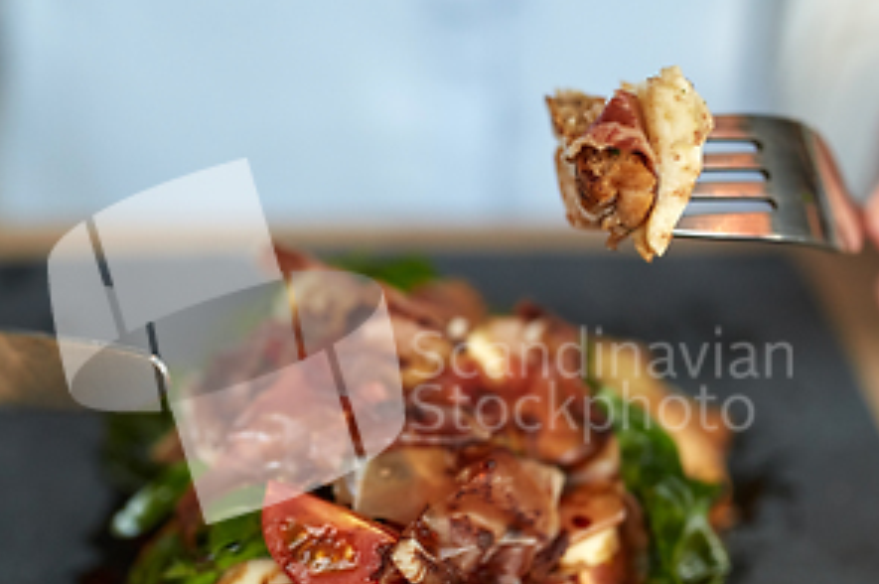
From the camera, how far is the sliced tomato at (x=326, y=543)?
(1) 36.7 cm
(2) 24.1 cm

(1)

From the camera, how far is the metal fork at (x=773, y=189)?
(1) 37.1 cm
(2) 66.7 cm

(1)

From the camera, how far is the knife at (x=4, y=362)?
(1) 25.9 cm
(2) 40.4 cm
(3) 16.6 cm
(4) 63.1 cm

(2)

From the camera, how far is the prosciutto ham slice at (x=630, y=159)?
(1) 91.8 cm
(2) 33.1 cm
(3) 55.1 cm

(2)

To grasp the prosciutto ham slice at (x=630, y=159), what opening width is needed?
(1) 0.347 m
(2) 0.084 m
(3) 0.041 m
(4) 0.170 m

(3)

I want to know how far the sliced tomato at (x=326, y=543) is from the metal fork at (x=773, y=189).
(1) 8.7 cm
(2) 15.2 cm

(2)

